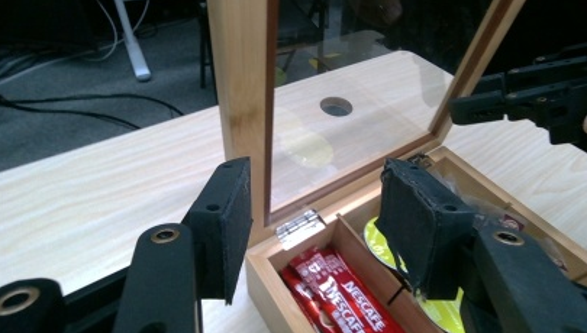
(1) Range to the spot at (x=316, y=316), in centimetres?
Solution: 22.6 cm
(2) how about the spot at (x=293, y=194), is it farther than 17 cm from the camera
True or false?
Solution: true
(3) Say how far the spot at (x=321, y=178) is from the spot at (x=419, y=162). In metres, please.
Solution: 0.115 m
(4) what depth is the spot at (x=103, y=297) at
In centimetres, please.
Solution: 6.3 cm
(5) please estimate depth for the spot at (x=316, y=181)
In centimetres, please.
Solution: 24.7 cm
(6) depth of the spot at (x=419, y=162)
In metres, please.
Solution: 0.304 m
